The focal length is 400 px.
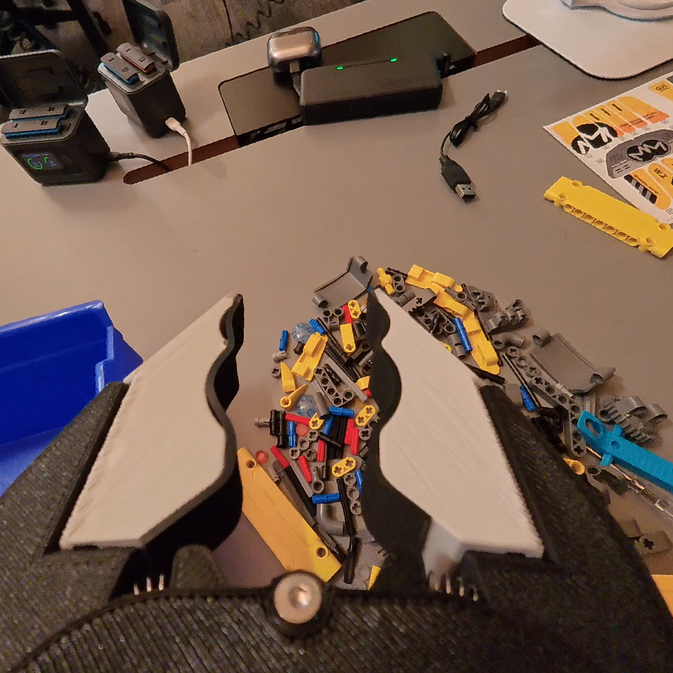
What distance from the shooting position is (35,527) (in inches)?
2.35

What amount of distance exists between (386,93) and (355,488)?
33.8 centimetres

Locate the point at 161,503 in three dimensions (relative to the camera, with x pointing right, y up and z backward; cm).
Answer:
(-3.0, -2.8, -6.5)

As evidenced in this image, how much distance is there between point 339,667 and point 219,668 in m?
0.014

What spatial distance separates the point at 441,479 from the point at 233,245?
0.983 feet

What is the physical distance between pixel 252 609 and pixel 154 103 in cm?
45.5

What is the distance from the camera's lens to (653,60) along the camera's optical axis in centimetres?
38.5

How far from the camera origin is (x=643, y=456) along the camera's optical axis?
0.754ft

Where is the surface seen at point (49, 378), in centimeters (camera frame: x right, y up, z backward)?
(-16.8, -2.5, -22.2)

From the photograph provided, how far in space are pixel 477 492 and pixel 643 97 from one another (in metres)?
0.443

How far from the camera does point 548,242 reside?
31.1 centimetres

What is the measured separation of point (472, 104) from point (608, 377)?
0.280 metres

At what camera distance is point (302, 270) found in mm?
317

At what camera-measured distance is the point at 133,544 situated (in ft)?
0.193

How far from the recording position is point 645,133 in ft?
1.151

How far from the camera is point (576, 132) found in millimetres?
359

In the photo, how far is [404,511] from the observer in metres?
0.069

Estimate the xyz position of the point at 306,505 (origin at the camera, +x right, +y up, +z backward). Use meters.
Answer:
(-0.019, -0.099, -0.233)
